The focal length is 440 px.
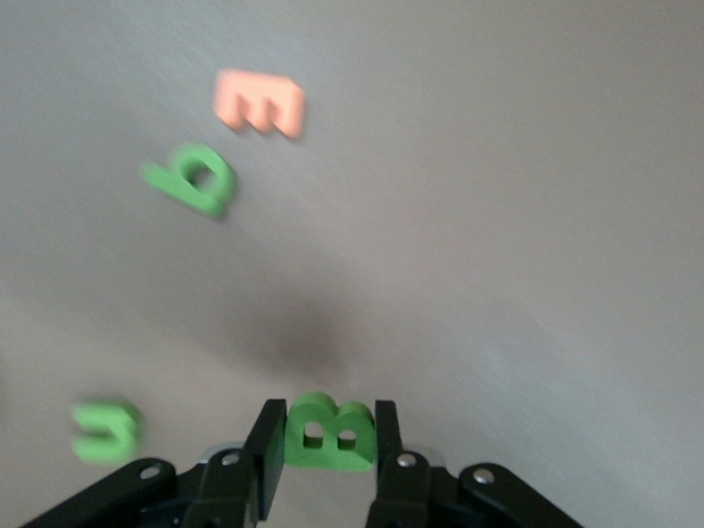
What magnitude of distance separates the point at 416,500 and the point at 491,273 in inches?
4.71

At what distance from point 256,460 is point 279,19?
0.167m

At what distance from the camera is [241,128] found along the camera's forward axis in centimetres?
18.7

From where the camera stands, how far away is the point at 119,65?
184mm

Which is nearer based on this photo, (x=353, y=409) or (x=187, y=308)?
(x=353, y=409)

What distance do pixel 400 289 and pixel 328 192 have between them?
52 mm

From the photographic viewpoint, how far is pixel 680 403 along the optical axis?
7.91 inches

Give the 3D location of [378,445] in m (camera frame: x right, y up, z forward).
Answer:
(0.008, -0.053, 0.128)

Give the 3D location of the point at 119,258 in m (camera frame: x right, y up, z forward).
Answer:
(-0.100, 0.002, 0.190)

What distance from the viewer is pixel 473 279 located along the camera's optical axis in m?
0.194

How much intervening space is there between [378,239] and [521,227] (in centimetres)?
6.3

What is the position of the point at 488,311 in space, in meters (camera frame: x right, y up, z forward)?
(0.061, -0.021, 0.195)

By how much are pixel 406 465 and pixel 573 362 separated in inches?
4.77

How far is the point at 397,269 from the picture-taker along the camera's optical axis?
7.59 inches

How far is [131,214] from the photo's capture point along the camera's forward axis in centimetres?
18.9

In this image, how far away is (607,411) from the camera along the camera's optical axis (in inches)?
7.89

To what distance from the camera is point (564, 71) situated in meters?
0.187

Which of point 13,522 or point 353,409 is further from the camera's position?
point 13,522

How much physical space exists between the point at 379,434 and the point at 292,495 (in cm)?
9.2

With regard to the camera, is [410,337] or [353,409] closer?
[353,409]

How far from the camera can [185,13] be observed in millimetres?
182
